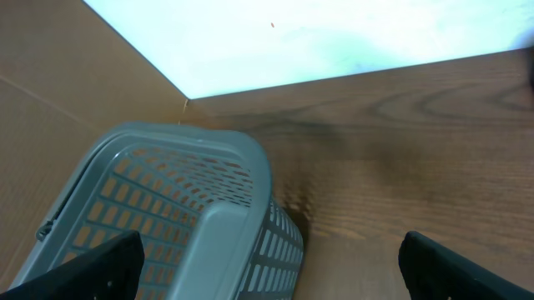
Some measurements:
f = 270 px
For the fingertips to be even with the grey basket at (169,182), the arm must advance 32.6 cm.
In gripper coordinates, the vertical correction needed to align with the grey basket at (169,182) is 18.4 cm down.
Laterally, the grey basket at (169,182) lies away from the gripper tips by 17.2 cm left.
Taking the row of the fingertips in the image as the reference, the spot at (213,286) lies below it.
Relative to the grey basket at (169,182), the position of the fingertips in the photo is lower.
